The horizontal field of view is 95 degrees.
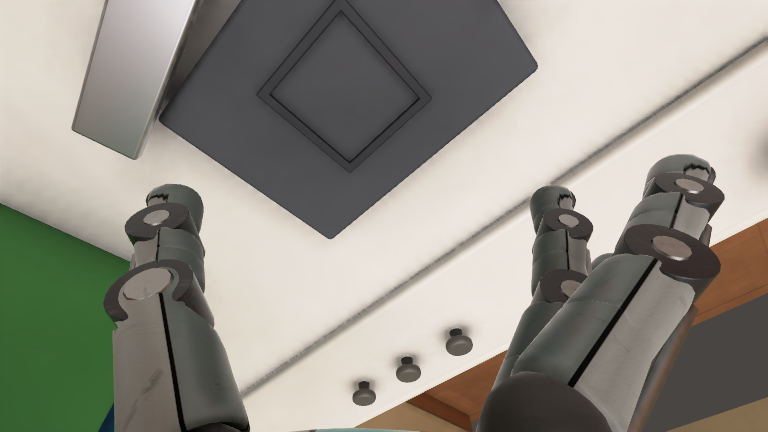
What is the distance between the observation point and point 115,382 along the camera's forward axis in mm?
65

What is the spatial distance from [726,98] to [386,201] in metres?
0.209

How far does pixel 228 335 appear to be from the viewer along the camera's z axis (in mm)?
327

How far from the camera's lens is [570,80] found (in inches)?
8.06

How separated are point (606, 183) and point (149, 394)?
0.262 metres

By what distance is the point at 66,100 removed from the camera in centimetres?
19.5

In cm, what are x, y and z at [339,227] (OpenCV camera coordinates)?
(-2.9, 0.8, 23.1)

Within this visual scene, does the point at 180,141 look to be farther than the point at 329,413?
No

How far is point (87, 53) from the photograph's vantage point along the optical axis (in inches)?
7.15

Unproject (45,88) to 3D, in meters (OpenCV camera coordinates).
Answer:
(-0.182, -0.069, 0.190)

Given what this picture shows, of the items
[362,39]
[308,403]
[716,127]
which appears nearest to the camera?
[362,39]

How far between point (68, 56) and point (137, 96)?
59 mm

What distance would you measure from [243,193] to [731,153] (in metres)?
0.318

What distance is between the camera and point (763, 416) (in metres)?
2.445

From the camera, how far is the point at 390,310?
301 millimetres

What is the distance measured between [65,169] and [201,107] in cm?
11.5

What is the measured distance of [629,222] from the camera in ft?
0.255

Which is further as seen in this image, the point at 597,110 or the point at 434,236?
the point at 434,236

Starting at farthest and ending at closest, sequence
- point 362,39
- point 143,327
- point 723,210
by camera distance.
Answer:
point 723,210, point 362,39, point 143,327

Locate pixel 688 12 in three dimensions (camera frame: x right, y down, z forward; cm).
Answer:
(16.1, -10.8, 18.7)

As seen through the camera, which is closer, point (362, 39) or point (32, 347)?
point (362, 39)

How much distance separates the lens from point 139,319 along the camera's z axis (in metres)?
0.071

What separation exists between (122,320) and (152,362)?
0.62 inches
